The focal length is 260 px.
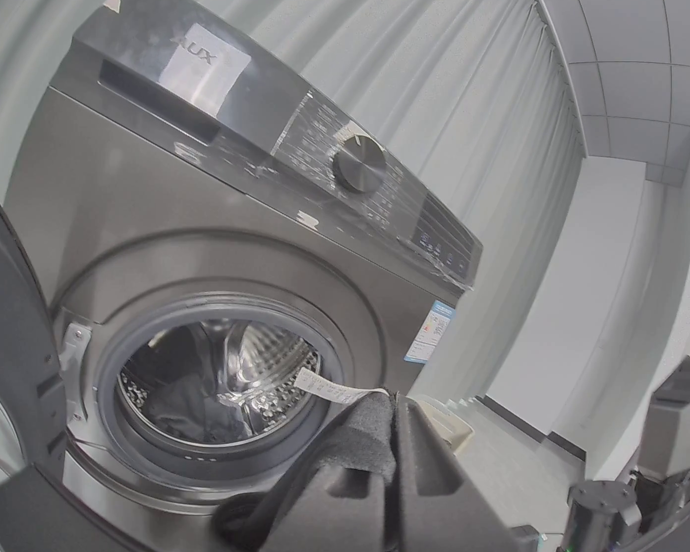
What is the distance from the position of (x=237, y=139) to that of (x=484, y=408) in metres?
2.668

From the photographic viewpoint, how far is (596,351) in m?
1.581

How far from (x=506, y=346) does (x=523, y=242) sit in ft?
3.311

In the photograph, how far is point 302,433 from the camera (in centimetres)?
39.2

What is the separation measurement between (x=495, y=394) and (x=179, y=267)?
2670mm

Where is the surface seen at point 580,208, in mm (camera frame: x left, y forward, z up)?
(-2360, 1897, 673)

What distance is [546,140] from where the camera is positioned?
4.591 feet

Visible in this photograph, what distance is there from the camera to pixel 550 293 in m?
1.948

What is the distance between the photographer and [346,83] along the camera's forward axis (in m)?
0.710

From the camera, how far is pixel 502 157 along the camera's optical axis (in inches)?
46.80

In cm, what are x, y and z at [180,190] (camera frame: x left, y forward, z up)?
(13.9, 19.2, 6.8)

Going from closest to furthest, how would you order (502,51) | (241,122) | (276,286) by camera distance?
1. (241,122)
2. (276,286)
3. (502,51)

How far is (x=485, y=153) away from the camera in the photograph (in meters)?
1.108

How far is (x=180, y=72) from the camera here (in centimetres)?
15.1

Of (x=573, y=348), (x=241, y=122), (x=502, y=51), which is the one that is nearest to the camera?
(x=241, y=122)

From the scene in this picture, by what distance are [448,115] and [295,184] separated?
1045 millimetres

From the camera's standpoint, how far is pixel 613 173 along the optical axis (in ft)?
5.437

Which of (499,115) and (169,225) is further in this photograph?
(499,115)

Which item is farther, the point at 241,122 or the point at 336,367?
the point at 336,367

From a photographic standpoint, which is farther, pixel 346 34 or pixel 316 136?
pixel 346 34

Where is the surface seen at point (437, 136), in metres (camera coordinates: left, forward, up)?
(-0.377, 0.943, 0.586)

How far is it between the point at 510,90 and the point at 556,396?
2391 millimetres

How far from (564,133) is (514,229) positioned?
1.235 m
